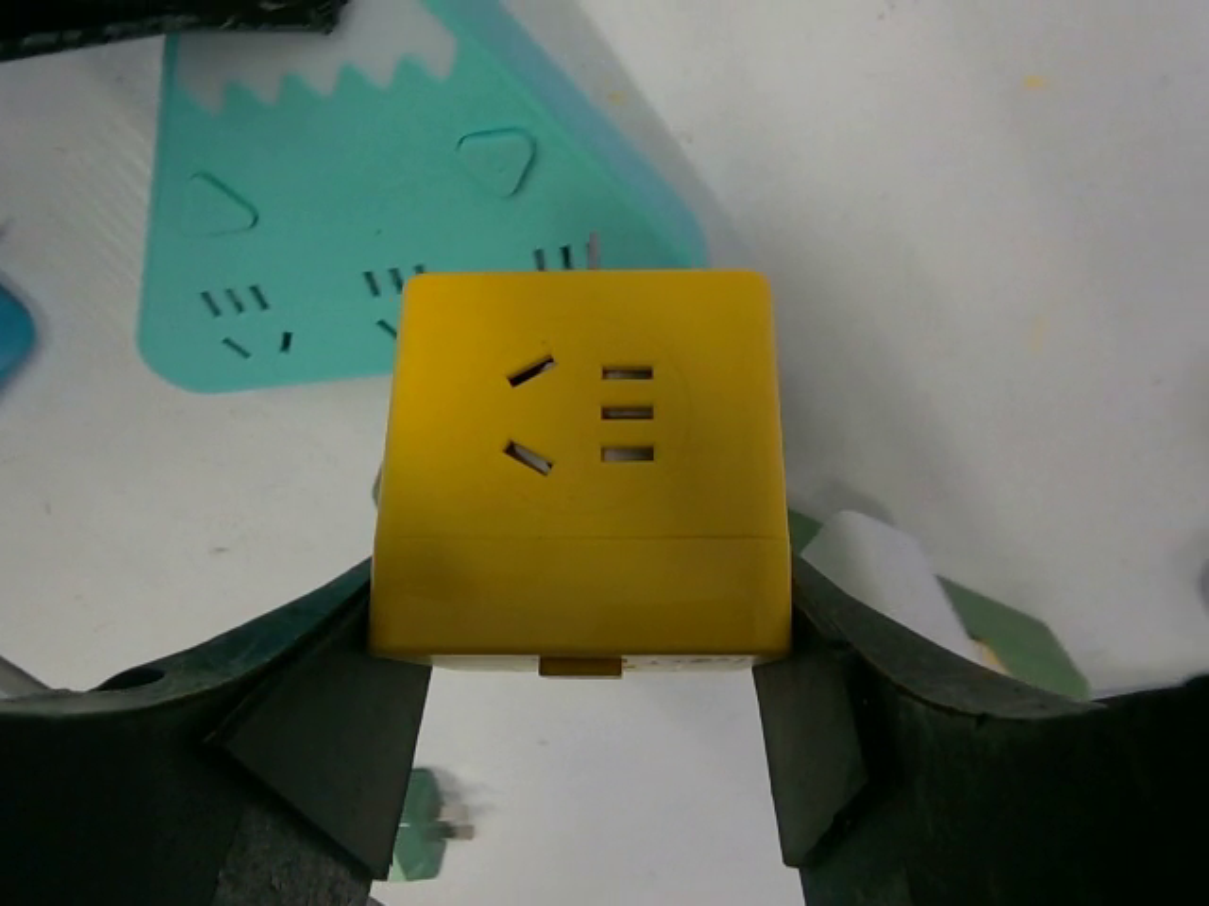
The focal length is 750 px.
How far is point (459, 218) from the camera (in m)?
0.170
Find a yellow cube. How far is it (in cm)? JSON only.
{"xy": [580, 504], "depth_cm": 10.2}
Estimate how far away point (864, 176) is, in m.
0.203
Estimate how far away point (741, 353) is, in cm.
10.9
